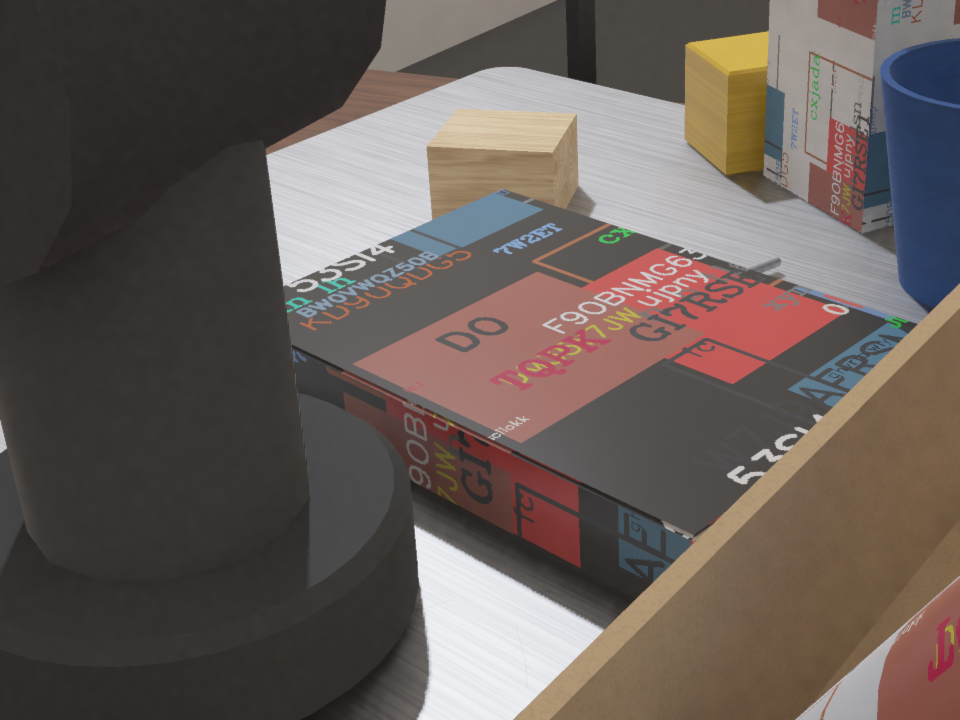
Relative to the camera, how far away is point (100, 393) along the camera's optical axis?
0.33m

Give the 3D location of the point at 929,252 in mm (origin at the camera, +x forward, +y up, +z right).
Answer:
(516, 37, 153)

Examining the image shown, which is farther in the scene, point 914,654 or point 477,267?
point 477,267

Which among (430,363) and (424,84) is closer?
(430,363)

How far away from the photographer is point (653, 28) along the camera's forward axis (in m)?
3.94

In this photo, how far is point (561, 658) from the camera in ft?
1.23

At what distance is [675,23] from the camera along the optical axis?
13.025 feet

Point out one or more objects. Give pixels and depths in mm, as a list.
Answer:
- block (503, 157): 596 mm

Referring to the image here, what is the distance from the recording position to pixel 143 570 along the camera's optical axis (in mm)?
354

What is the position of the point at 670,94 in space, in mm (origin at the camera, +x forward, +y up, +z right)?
(3488, 610, 438)

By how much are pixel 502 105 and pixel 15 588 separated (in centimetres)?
43.6

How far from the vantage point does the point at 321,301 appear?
49.5 centimetres

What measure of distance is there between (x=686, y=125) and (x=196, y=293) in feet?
1.27

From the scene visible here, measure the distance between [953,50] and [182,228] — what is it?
32.8 cm

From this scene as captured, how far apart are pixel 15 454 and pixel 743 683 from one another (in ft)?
0.57

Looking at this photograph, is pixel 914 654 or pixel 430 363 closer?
pixel 914 654

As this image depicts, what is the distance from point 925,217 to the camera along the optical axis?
1.672 ft

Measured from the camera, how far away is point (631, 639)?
266 mm
